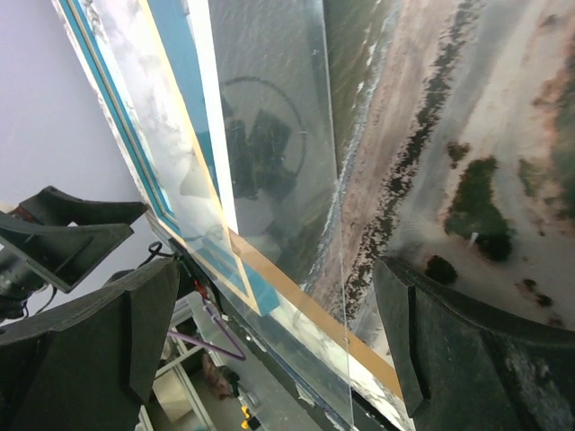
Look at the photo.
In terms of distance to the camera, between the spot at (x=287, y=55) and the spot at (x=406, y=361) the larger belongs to the spot at (x=287, y=55).
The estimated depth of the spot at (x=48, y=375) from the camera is 6.9 cm.
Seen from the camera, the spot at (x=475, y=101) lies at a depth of 9.6 cm.
